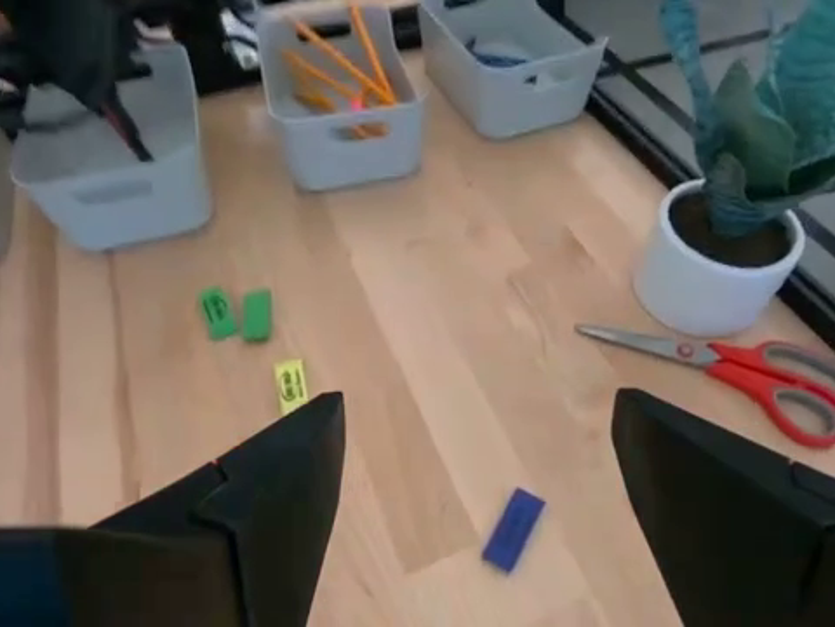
Input: Trimming the image from the bottom edge upward, which of the blue eraser at pixel x=508, y=540 or the red-handled scissors stays visible longer? Format: JSON
Output: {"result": "the red-handled scissors"}
Input: Going left to right through the image, is the yellow eraser at pixel x=291, y=368 the first of the yellow eraser at pixel x=291, y=368 and the red-handled scissors you would count? Format: JSON
Output: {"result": "yes"}
Input: Hand placement for shoving the red-handled scissors toward the gripper: right or left side of it, from the camera's view? Format: JSON
Output: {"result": "right"}
Input: If an outpainting tool extended the scene outward past the blue eraser at pixel x=508, y=540, away from the yellow eraser at pixel x=291, y=368, which border would grow, right or left? Format: JSON
Output: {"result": "right"}
